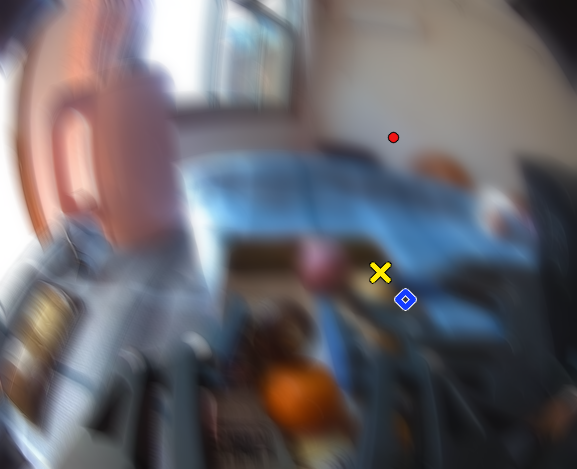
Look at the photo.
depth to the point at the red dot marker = 200.5 centimeters
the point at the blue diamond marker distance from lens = 15.3 centimeters
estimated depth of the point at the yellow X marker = 15.0 centimeters
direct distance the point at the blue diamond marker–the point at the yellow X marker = 3.4 centimeters
